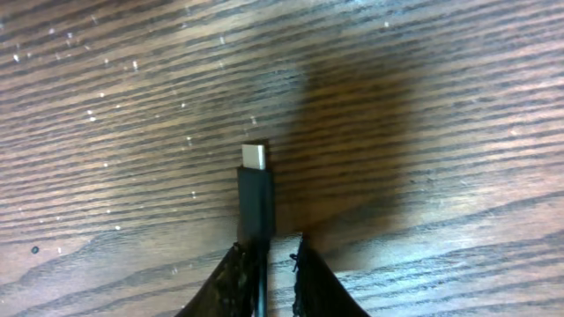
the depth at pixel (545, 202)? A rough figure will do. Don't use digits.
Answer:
Seventy-eight millimetres.
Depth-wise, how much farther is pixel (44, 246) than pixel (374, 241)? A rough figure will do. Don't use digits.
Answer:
Twenty-five millimetres.
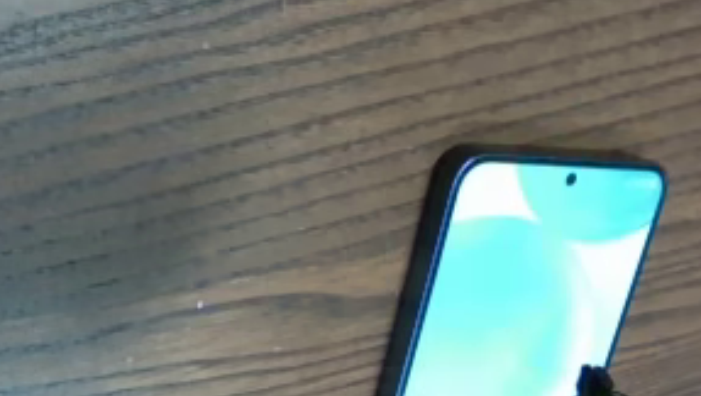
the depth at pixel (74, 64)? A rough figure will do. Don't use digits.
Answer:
One hundred forty-two millimetres.
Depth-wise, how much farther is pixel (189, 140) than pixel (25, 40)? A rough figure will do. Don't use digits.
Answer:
Twenty-six millimetres.
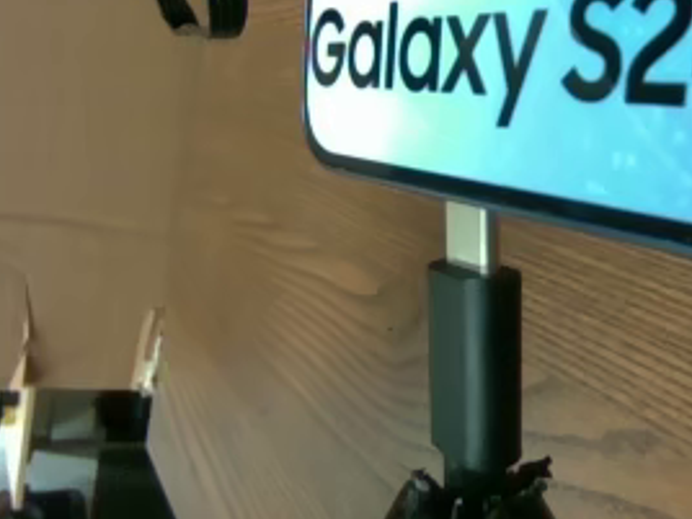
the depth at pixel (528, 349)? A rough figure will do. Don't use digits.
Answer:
Two hundred seventy-four millimetres.
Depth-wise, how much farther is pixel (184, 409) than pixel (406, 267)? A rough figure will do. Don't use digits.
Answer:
Three hundred fifty-three millimetres.
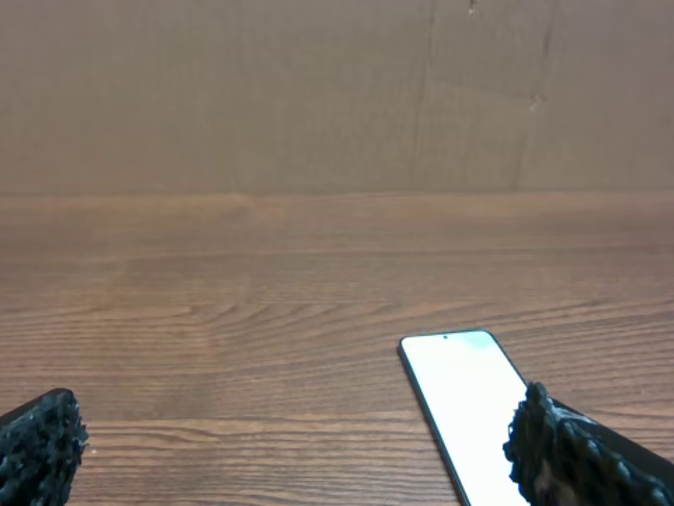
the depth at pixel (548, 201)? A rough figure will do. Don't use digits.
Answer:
Six hundred nine millimetres.
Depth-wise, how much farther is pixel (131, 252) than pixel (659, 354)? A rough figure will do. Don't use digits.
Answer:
One hundred one millimetres.
